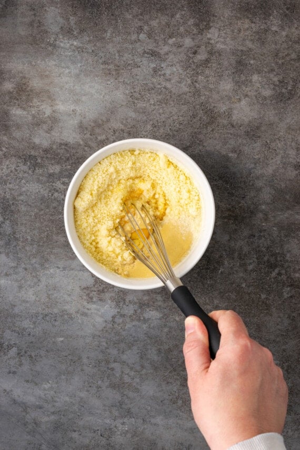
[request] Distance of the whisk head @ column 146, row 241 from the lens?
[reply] 0.604 m
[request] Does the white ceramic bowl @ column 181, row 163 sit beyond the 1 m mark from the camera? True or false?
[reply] false
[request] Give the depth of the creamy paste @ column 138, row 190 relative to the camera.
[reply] 0.623 m
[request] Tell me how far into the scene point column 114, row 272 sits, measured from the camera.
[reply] 0.617 m
